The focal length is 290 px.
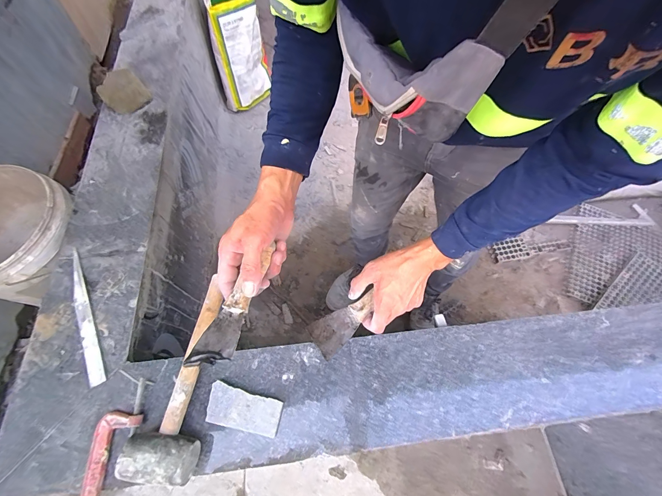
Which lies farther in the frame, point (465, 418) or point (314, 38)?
point (465, 418)

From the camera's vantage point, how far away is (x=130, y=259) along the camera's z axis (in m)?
0.61

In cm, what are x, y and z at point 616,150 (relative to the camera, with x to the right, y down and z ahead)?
(26.1, -9.0, 26.8)

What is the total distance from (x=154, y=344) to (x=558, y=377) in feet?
2.81

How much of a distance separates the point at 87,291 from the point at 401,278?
603 mm

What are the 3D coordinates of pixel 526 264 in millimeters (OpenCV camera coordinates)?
(865, 71, 1297)

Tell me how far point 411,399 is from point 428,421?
0.135ft

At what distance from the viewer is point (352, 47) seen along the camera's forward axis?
29.0cm

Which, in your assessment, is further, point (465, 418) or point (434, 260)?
point (465, 418)

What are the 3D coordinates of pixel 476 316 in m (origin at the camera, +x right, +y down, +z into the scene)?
(0.590, 0.278, 1.189)

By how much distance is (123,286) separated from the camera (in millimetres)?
585

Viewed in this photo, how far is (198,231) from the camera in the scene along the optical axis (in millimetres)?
1060

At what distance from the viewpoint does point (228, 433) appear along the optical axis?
47.7cm

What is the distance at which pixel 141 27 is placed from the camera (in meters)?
0.96

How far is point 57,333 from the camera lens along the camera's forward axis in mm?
545

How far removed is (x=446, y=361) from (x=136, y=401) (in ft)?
1.77

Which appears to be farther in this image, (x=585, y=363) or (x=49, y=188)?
(x=49, y=188)

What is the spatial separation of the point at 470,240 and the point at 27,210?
116.0 centimetres

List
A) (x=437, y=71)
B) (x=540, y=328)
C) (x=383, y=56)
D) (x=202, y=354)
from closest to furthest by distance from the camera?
(x=437, y=71) → (x=383, y=56) → (x=202, y=354) → (x=540, y=328)

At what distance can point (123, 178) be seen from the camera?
70.6 centimetres

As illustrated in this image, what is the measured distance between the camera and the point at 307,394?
20.00 inches

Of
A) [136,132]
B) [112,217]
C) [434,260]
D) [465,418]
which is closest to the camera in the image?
[434,260]

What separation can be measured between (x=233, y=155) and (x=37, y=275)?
1003mm
